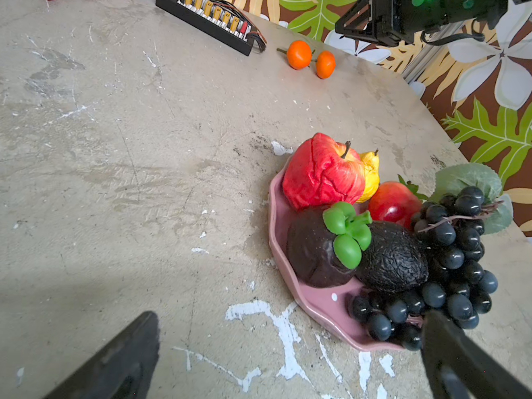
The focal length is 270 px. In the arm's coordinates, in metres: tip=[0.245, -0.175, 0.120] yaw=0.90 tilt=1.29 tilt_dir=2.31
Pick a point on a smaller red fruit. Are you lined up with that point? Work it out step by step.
Smaller red fruit: pixel (393, 205)
Spot straight below the gripper: (202, 384)
Offset right in the picture ≈ 0.154 m
Offset up in the picture ≈ 0.150 m
Picture right, in the arm's axes = (cos(yaw), sin(yaw)) = (cos(0.90), sin(0.90)) = (0.622, 0.783)
Picture up, in the arm's axes = (-sin(yaw), cos(yaw)) = (-0.783, 0.622)
Move = offset right × picture right + offset up × picture up = 0.154 × (0.622, 0.783) + 0.150 × (-0.783, 0.622) = (-0.022, 0.214) m
Target = tip + move = (0.245, -0.175) + (-0.022, 0.214) = (0.223, 0.039) m
Distance to move = √((-0.022)² + 0.214²) = 0.215 m
Lined up (within 0.02 m)? 0.215 ≥ 0.02, so no
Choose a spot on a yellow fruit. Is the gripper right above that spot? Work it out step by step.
Yellow fruit: pixel (371, 160)
Spot straight below the gripper: (202, 384)
Offset right in the picture ≈ 0.114 m
Offset up in the picture ≈ 0.176 m
Picture right, in the arm's axes = (cos(yaw), sin(yaw)) = (cos(0.90), sin(0.90)) = (0.622, 0.783)
Picture up, in the arm's axes = (-sin(yaw), cos(yaw)) = (-0.783, 0.622)
Move = offset right × picture right + offset up × picture up = 0.114 × (0.622, 0.783) + 0.176 × (-0.783, 0.622) = (-0.067, 0.199) m
Target = tip + move = (0.245, -0.175) + (-0.067, 0.199) = (0.178, 0.024) m
Distance to move = √((-0.067)² + 0.199²) = 0.210 m
Lined up (within 0.02 m)? 0.210 ≥ 0.02, so no
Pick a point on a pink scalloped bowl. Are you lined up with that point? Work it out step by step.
Pink scalloped bowl: pixel (331, 314)
Spot straight below the gripper: (202, 384)
Offset right in the picture ≈ 0.092 m
Offset up in the picture ≈ 0.050 m
Picture right, in the arm's axes = (cos(yaw), sin(yaw)) = (cos(0.90), sin(0.90)) = (0.622, 0.783)
Picture up, in the arm's axes = (-sin(yaw), cos(yaw)) = (-0.783, 0.622)
Move = offset right × picture right + offset up × picture up = 0.092 × (0.622, 0.783) + 0.050 × (-0.783, 0.622) = (0.018, 0.103) m
Target = tip + move = (0.245, -0.175) + (0.018, 0.103) = (0.263, -0.072) m
Distance to move = √(0.018² + 0.103²) = 0.105 m
Lined up (within 0.02 m)? 0.105 ≥ 0.02, so no
